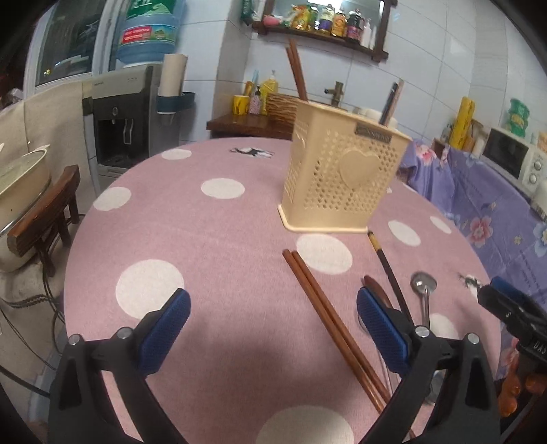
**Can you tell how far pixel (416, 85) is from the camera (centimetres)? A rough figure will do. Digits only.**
84

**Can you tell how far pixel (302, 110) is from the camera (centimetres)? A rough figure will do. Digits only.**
20

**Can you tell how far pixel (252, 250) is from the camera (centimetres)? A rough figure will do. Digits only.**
23

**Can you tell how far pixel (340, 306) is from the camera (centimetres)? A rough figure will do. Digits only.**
19

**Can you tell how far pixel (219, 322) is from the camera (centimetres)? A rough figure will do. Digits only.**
16

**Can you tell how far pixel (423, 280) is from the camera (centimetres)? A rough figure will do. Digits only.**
21

